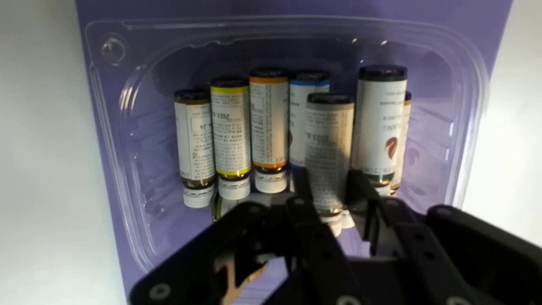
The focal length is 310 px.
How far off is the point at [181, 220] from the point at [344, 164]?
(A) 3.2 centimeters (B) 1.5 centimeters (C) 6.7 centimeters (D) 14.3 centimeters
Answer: D
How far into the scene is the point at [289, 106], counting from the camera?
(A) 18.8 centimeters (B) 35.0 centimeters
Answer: A
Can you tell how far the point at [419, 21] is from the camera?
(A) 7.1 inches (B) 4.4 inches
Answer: A
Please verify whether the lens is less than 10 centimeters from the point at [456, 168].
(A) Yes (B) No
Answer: B
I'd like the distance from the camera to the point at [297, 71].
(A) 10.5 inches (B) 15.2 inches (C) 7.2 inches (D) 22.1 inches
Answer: C
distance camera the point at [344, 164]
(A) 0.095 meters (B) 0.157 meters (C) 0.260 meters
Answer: B
